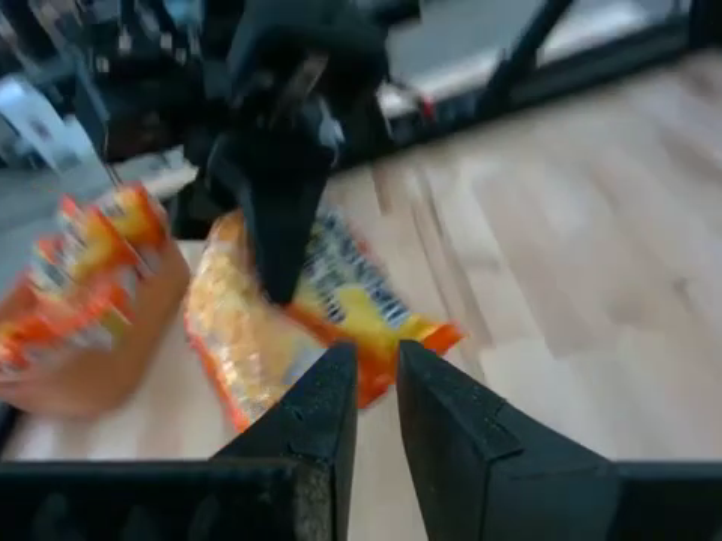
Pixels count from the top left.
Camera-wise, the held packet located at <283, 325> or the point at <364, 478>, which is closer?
the held packet located at <283, 325>
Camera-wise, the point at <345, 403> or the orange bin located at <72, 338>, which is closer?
the point at <345, 403>
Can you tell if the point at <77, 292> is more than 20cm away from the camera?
yes
